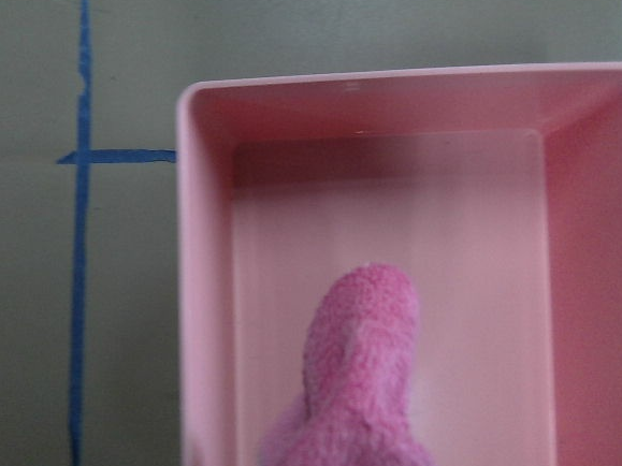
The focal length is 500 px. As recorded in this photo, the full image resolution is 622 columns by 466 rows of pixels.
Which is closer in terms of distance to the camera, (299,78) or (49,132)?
(299,78)

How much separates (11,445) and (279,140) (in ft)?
0.957

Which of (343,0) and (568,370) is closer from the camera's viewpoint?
(568,370)

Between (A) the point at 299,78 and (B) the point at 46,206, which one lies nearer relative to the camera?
(A) the point at 299,78

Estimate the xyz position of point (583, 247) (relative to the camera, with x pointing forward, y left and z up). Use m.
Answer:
(0.313, -0.172, -0.009)

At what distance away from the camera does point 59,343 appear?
0.358 m

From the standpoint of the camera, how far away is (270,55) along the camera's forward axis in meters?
0.360

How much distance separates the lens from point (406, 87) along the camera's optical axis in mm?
269

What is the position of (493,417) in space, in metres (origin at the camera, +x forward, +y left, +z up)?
(0.352, -0.128, -0.129)

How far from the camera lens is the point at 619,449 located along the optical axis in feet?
0.937

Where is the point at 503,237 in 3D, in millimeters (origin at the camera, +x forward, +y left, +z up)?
(354, -137, -3)

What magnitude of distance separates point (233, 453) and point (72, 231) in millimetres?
194

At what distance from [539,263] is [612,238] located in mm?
72

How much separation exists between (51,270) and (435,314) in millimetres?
278

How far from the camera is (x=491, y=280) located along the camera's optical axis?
35.3 centimetres

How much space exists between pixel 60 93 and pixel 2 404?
22.8 cm

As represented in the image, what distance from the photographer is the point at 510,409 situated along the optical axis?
1.156ft

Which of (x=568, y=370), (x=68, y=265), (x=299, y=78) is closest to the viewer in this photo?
(x=299, y=78)

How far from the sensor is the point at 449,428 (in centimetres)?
35.1

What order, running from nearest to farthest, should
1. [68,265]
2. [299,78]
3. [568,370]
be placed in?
[299,78] → [568,370] → [68,265]

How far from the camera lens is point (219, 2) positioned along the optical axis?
36.1 cm

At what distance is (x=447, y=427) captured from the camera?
13.83 inches

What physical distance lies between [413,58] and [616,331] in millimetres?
222
